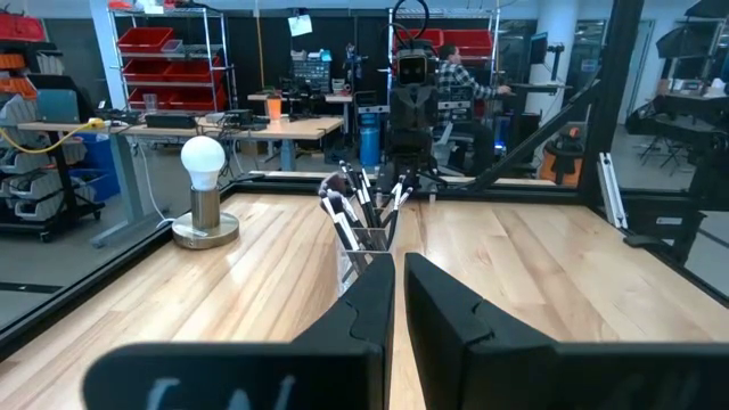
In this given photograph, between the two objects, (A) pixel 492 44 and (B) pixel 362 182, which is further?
(A) pixel 492 44

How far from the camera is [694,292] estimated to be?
1.460ft

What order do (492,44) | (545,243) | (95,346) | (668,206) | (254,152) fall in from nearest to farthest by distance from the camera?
(95,346) < (545,243) < (668,206) < (254,152) < (492,44)

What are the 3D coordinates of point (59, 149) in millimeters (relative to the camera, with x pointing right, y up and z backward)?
(-2086, 398, -2475)

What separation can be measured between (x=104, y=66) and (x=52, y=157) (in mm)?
2677

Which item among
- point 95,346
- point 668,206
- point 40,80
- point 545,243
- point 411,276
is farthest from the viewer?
point 40,80

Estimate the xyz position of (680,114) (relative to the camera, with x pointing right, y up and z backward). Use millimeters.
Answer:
(630, 189, -735)

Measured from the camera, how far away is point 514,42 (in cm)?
367.6

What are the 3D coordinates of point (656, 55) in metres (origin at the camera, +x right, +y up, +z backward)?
(3.296, 1.747, -4.162)

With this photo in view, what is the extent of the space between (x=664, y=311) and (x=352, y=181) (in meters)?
0.388

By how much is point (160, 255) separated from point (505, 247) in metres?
0.502

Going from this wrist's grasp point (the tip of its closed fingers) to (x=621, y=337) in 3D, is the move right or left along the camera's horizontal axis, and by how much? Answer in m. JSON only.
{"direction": "right", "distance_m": 0.244}

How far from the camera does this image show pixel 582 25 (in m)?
3.827

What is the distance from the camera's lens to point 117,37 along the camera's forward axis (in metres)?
4.394

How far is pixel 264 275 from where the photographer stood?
473 mm

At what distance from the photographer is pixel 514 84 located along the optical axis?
139.58 inches

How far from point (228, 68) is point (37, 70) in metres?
2.414

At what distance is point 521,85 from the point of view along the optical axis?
3516mm

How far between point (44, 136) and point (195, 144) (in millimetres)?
2511

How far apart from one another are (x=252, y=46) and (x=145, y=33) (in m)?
1.253

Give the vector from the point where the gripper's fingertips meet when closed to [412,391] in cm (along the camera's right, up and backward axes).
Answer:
(2.7, -13.1, -19.3)

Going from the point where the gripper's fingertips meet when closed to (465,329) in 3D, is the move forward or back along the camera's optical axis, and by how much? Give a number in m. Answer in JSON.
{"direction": "back", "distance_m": 0.046}

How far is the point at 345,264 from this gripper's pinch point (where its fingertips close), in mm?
315

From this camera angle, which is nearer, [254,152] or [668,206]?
[668,206]

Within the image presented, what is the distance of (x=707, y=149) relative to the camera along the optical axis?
693 millimetres

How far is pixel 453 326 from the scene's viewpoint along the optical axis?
0.211ft
